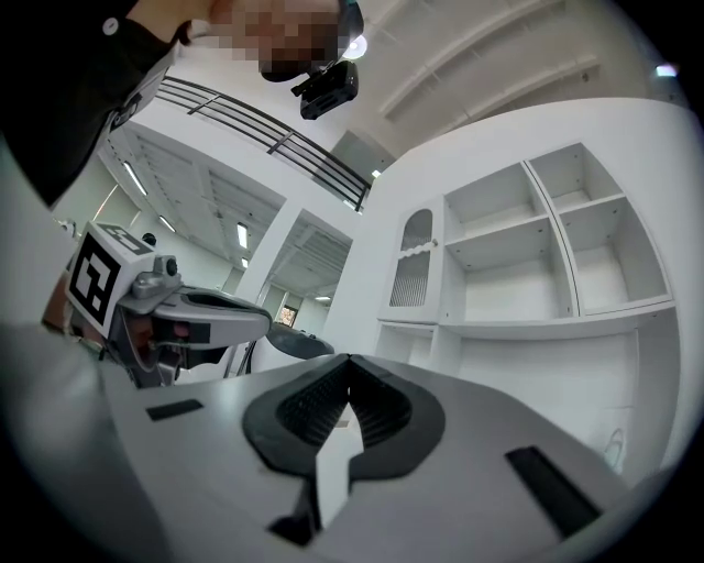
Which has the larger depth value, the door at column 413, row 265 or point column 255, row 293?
That would be point column 255, row 293.
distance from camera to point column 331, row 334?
Around 1.55 m.
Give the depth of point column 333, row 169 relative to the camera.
Around 2.42 m.
